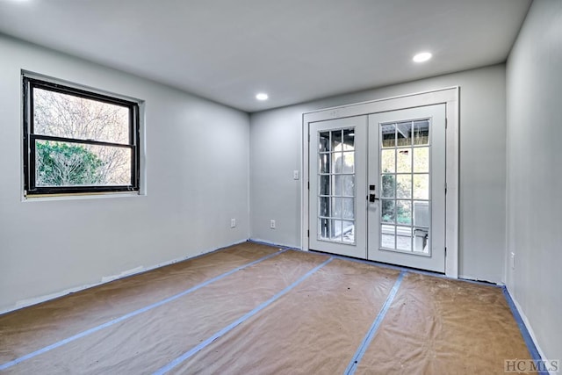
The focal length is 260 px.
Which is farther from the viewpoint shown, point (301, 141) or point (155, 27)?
point (301, 141)

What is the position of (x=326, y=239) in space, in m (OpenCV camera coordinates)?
(0.71, 0.81, 4.03)

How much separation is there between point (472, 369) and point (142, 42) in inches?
141

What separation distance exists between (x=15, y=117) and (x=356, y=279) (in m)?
3.73

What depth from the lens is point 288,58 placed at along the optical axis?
2715 millimetres

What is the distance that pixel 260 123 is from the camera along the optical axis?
469cm

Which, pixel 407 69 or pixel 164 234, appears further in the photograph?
pixel 164 234

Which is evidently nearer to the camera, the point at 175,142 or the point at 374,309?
the point at 374,309

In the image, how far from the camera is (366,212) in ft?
11.8

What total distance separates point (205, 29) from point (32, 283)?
2785 mm

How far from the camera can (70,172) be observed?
2717 mm

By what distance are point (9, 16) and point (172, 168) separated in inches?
78.5

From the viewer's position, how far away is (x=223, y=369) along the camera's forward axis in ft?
5.25

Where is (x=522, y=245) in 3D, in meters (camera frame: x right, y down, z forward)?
(2.01, 0.48, 2.15)

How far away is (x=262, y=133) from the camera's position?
466cm

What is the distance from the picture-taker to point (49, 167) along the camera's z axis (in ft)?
8.44

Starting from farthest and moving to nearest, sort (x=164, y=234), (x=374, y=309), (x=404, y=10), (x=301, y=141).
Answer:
(x=301, y=141)
(x=164, y=234)
(x=374, y=309)
(x=404, y=10)

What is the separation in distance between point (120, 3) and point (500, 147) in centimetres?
377

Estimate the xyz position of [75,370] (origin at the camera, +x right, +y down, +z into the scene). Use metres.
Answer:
(-1.26, 1.12, 1.59)

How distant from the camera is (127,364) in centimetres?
165

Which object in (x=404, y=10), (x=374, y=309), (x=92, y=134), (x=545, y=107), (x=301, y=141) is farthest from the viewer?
(x=301, y=141)

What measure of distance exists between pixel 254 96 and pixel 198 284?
270cm

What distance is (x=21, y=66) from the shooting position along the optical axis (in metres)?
2.33
